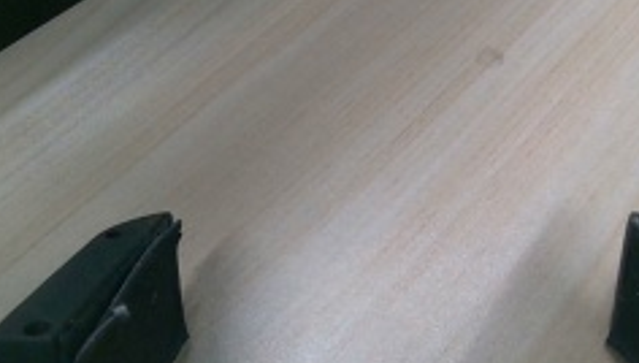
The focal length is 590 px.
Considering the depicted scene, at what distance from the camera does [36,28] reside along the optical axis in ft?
0.470

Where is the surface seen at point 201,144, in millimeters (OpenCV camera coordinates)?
(-25, -8, 126)

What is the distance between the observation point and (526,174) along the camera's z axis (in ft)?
0.394

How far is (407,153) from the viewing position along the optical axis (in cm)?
12.3

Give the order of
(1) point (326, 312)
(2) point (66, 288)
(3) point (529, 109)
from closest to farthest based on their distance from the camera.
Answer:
(2) point (66, 288)
(1) point (326, 312)
(3) point (529, 109)

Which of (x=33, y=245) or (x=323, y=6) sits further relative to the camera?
(x=323, y=6)

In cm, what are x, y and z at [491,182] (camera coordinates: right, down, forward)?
(3.5, 0.0, 11.9)

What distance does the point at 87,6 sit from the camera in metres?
0.147

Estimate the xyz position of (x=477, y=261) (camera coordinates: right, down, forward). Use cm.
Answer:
(3.0, 1.5, 11.0)

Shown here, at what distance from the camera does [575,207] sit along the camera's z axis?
0.379ft

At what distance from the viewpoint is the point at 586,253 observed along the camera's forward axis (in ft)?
0.362

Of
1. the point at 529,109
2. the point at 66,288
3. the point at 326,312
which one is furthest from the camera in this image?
the point at 529,109

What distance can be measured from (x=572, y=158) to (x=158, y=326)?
8.9 cm

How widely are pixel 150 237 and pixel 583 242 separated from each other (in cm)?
8.0

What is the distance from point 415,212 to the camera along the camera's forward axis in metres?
0.116

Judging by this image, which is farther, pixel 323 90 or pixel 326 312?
pixel 323 90

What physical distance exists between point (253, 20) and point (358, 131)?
4.1cm

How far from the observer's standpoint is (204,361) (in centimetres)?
10.2

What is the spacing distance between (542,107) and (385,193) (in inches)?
1.65

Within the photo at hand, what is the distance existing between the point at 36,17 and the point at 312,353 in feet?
0.337

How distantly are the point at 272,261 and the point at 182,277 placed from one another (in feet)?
0.055

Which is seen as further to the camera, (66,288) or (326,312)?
(326,312)

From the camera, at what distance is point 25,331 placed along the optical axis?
0.064 meters
